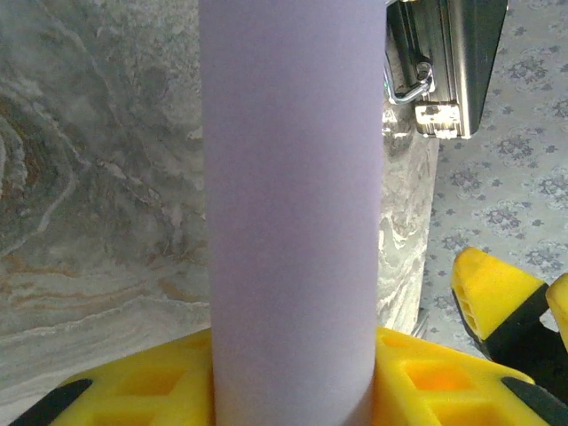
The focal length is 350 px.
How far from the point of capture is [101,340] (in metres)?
0.12

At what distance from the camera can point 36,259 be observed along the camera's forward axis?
0.10 m

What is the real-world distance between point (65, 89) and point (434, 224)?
0.63 meters

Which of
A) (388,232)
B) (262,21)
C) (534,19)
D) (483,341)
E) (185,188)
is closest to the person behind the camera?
(262,21)

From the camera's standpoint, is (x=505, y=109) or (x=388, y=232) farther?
(x=505, y=109)

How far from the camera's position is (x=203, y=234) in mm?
158

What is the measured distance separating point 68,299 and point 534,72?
24.41 inches

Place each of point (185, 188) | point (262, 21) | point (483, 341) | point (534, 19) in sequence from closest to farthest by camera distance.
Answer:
point (262, 21)
point (185, 188)
point (483, 341)
point (534, 19)

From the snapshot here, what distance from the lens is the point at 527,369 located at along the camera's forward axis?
21.7 centimetres

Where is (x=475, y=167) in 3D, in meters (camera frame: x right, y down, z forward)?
(0.310, -0.077, 0.573)

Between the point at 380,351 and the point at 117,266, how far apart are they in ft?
0.32

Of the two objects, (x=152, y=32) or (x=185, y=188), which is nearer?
(x=152, y=32)

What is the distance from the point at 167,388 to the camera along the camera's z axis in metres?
0.07

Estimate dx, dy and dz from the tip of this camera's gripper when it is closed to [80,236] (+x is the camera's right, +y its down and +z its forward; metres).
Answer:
(-0.069, -0.027, 0.020)

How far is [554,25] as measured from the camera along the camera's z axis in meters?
0.48

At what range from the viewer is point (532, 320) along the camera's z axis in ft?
0.77

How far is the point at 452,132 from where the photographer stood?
0.37 metres

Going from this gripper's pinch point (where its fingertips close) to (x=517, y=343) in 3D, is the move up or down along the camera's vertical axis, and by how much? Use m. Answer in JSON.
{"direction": "down", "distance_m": 0.054}

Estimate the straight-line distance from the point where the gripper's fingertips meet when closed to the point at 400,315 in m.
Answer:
0.44

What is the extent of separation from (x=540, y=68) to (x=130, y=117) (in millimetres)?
584

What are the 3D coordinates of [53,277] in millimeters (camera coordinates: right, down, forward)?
(-74, 20, 108)

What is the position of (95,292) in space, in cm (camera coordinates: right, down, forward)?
(-6.7, 2.7, 12.0)

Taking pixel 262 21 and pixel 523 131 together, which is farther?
pixel 523 131

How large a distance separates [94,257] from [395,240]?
347 mm

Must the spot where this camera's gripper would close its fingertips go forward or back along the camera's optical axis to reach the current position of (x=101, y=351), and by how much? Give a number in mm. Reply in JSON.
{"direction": "forward", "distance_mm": 32}

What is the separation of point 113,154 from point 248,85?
8.8cm

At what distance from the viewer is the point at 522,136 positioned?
0.52m
